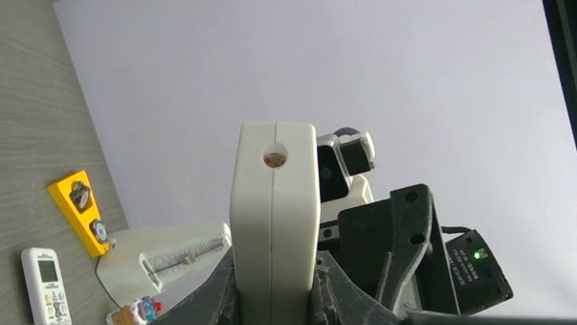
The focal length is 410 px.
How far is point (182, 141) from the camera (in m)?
0.827
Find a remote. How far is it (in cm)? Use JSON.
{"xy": [49, 289], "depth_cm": 45.9}
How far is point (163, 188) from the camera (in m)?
0.833
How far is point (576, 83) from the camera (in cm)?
227.7
